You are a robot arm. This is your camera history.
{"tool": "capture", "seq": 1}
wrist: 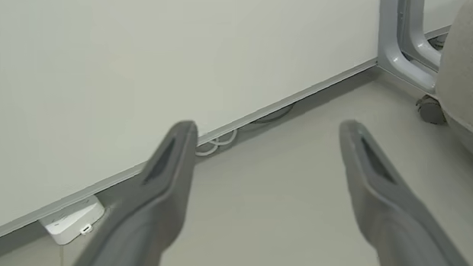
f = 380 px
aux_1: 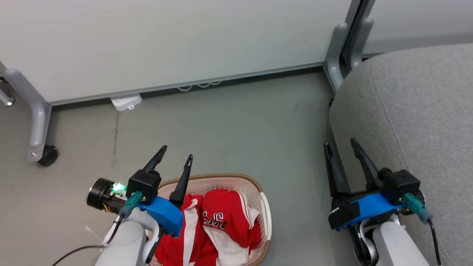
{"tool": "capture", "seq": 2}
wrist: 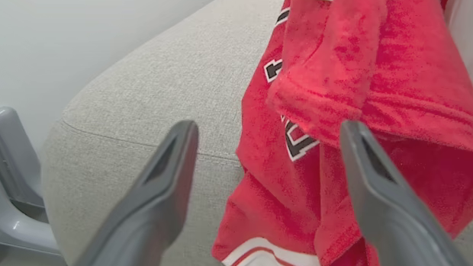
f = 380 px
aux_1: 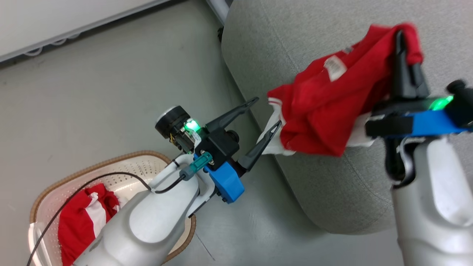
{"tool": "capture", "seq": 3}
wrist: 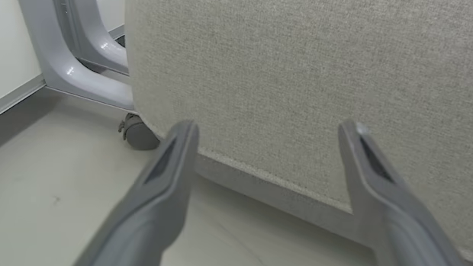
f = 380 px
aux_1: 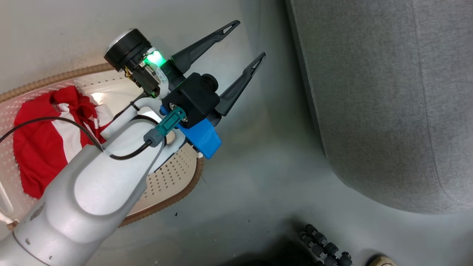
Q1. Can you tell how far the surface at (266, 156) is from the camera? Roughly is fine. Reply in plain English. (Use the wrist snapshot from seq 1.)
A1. It's roughly 76 centimetres from the lens.

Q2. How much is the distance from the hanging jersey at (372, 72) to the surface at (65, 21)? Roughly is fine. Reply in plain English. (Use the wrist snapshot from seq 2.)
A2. Close to 70 centimetres.

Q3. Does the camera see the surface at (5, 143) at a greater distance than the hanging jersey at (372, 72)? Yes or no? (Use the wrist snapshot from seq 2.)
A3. Yes

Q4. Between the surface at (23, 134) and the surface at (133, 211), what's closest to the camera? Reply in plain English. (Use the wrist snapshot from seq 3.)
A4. The surface at (133, 211), it seems.

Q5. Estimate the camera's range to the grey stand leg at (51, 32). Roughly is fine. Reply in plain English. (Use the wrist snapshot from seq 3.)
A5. Looks like 54 centimetres.

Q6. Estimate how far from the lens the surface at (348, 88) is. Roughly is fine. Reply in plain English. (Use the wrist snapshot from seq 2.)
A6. It's roughly 13 centimetres from the lens.

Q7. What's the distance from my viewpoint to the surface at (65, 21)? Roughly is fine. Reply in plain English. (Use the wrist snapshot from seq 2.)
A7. Looks like 70 centimetres.

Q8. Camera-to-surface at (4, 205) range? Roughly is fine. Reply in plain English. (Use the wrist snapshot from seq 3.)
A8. It's roughly 49 centimetres from the lens.

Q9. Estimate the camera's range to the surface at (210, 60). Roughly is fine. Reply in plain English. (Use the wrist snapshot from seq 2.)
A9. Somewhere near 41 centimetres.

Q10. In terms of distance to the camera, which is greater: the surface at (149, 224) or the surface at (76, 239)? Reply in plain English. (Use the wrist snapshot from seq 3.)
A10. That would be the surface at (76, 239).

